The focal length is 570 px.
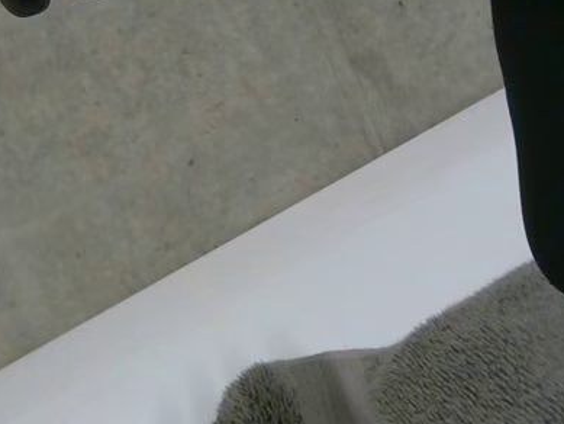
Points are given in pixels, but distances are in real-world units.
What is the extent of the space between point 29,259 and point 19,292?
0.038 meters

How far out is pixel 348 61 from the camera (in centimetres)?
66.4

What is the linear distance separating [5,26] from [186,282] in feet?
1.055

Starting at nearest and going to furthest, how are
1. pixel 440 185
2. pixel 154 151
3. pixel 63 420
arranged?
1. pixel 63 420
2. pixel 440 185
3. pixel 154 151

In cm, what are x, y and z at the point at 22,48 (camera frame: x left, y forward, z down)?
(26.8, 57.0, -16.8)

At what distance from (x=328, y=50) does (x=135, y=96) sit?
22.7 cm

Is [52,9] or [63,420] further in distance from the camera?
[52,9]

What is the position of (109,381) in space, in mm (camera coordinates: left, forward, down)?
(142, 476, 139)

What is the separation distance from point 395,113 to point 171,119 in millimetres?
269

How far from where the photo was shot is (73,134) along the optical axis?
0.597m

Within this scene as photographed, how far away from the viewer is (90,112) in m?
0.598

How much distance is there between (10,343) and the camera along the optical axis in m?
0.618

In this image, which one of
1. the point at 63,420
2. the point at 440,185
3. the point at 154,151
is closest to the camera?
the point at 63,420

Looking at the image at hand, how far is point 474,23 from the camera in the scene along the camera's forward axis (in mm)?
698

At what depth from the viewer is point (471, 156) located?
0.565 metres

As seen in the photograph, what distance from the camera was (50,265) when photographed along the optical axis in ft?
2.016

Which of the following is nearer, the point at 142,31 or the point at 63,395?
the point at 63,395

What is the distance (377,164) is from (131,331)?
13.02 inches

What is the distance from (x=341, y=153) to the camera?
68.0 cm

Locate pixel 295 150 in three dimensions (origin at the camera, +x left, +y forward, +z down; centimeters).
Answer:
(-1.5, 66.4, -7.3)

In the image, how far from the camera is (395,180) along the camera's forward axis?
0.597 metres

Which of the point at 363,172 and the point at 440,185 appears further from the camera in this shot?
the point at 363,172

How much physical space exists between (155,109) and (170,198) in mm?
99
